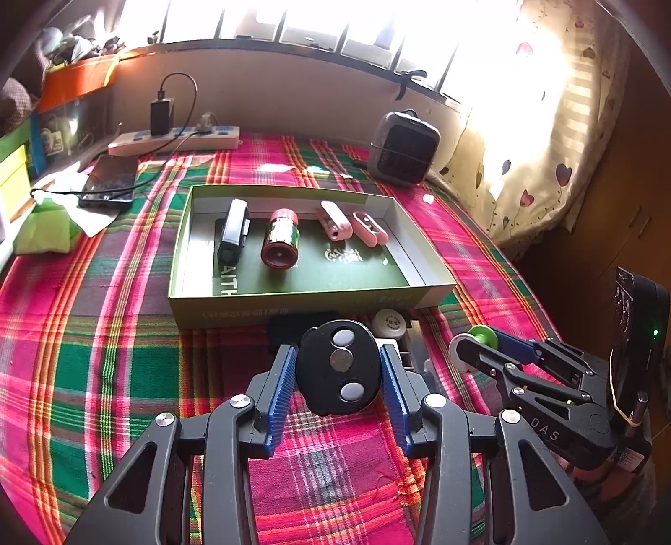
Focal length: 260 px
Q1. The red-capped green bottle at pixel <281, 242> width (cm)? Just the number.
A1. 2.8

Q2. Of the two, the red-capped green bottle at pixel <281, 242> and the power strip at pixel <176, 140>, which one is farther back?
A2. power strip

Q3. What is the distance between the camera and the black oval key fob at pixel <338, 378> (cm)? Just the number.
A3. 11.0

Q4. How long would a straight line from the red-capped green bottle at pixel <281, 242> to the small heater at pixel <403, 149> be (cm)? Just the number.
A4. 32.9

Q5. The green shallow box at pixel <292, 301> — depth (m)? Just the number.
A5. 0.170

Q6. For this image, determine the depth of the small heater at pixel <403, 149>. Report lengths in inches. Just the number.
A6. 15.7

